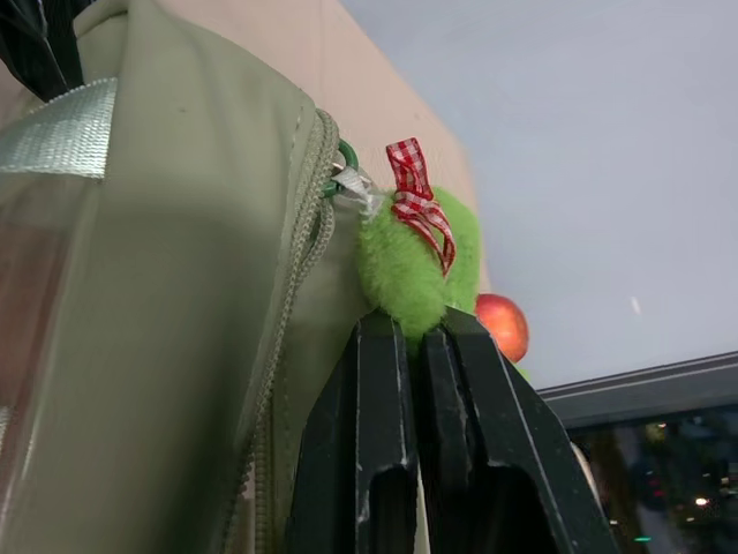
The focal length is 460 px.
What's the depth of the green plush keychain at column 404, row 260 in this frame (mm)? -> Roughly 91 mm.
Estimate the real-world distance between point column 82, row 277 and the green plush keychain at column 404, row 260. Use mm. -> 58 mm
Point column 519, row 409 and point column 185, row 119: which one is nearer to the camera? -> Point column 519, row 409, it seems.
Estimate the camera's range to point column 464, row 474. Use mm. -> It's about 60 mm away.
